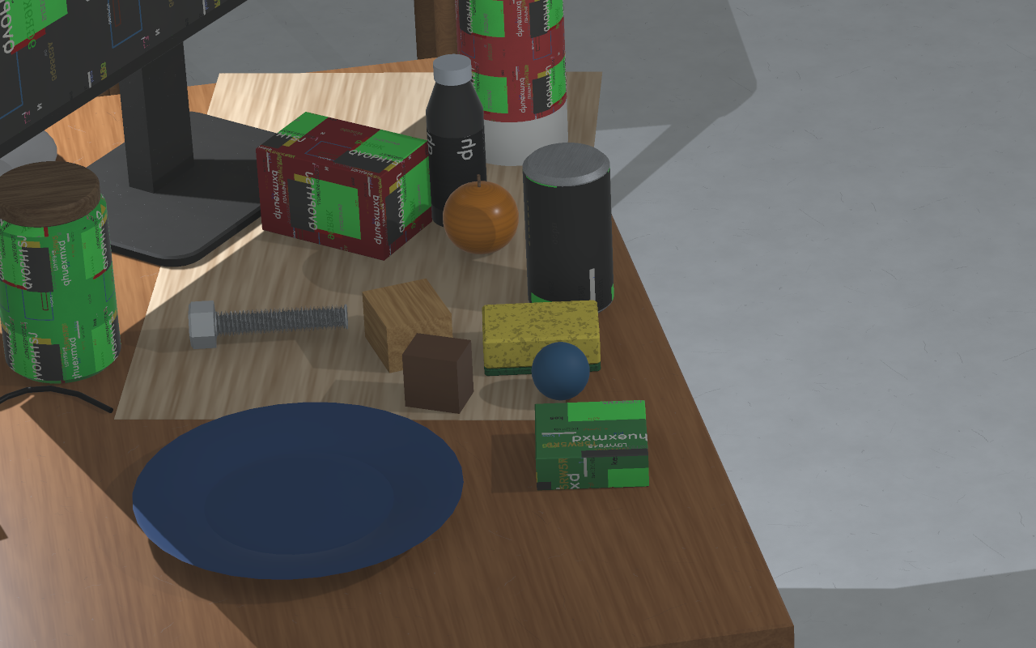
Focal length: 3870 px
more distant: the spot at pixel (724, 190) or the box at (344, 185):
spot at pixel (724, 190)
the sponge at (535, 331)-to-spot at pixel (676, 343) depth gap (feet):
4.6
the bottle at (453, 131) z-depth (feet):
10.0
the monitor at (167, 147) depth (feet):
10.3
